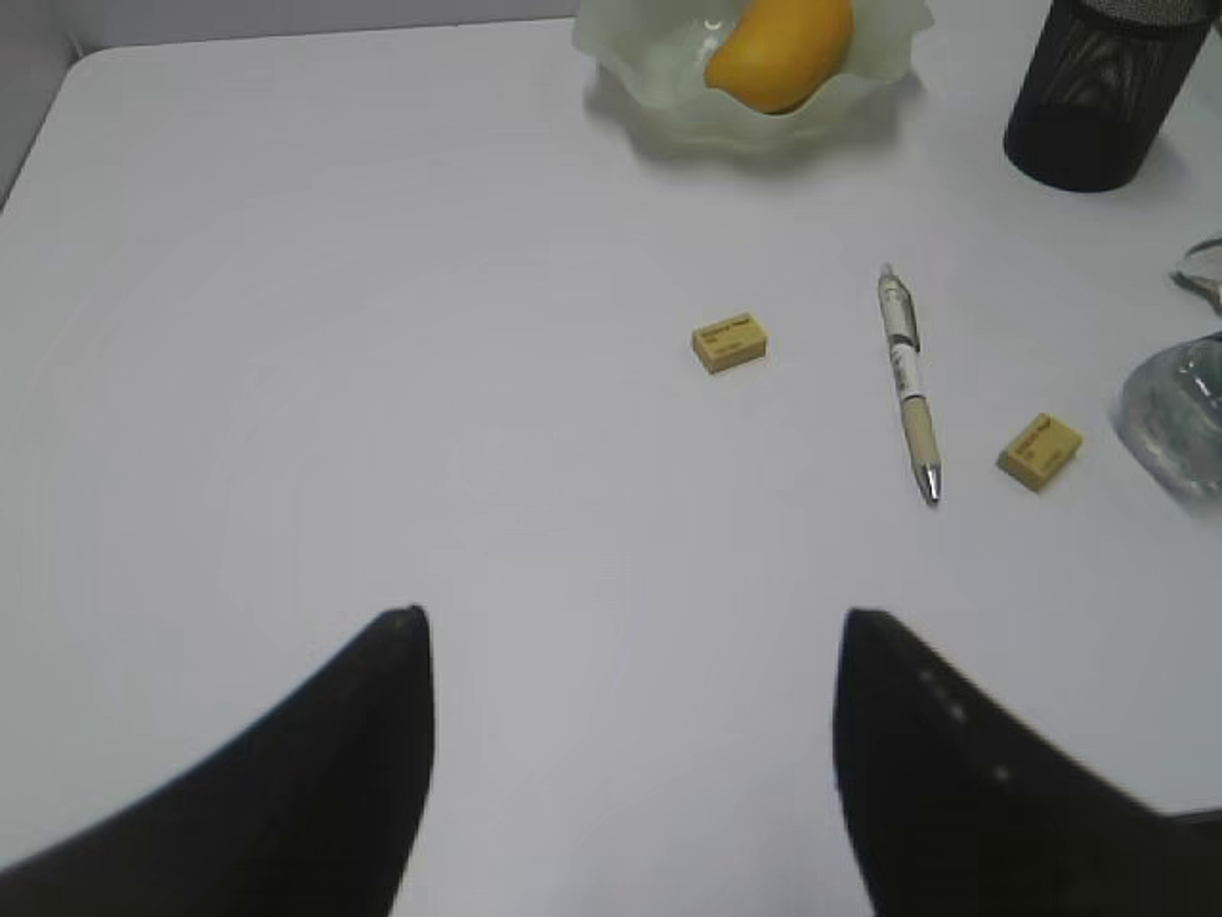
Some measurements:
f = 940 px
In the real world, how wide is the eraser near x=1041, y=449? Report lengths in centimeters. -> 2.1cm
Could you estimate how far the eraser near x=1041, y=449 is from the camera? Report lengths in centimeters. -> 41.2cm
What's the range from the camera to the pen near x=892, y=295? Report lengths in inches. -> 18.8in
